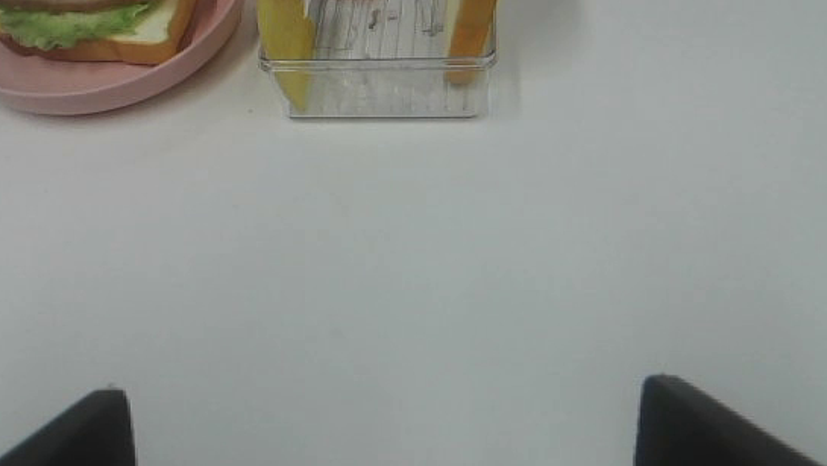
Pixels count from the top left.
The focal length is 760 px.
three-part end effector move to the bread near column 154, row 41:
130 millimetres to the left, 17 millimetres up and 382 millimetres forward
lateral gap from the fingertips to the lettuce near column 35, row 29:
206 millimetres to the left
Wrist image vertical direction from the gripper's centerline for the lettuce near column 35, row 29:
Up
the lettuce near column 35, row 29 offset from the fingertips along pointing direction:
398 millimetres
